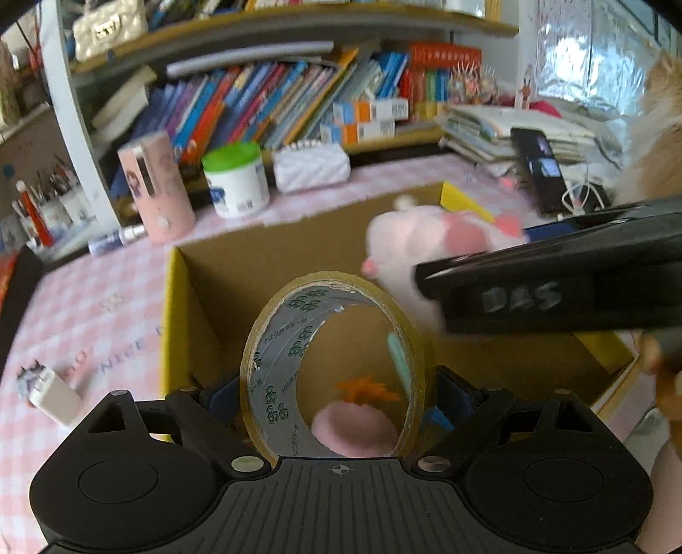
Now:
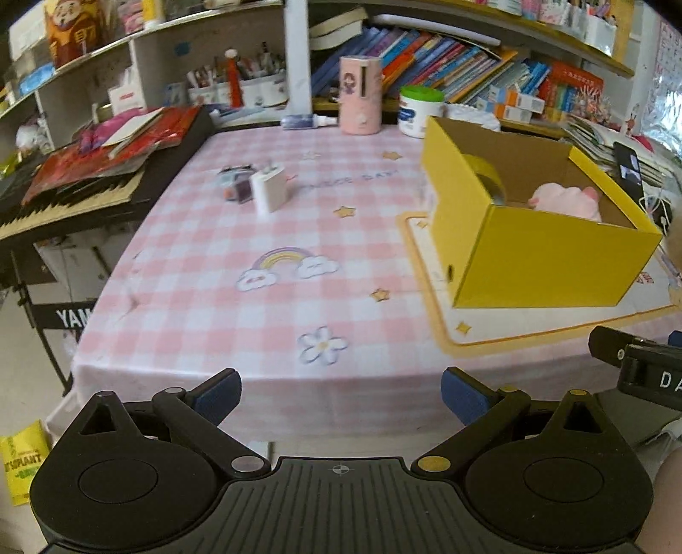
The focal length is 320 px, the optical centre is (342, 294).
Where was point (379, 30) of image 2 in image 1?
[174, 86]
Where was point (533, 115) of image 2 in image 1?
[397, 123]
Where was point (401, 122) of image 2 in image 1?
[215, 204]
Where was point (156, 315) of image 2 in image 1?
out of view
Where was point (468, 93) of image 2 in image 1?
[306, 125]
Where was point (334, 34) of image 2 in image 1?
[121, 116]
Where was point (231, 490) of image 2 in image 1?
on the gripper
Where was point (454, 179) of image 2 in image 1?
hidden
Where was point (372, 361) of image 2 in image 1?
out of view
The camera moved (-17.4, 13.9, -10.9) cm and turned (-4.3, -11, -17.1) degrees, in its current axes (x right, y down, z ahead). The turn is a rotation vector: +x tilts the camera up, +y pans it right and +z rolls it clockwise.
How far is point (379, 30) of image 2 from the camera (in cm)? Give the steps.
Match in image 1: (174, 86)
Lens distortion: too large to triangulate
Depth ≈ 53.8 cm
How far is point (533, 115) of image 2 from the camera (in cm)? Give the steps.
Match in image 1: (397, 123)
Lens distortion: too large to triangulate
Depth ≈ 65.2 cm
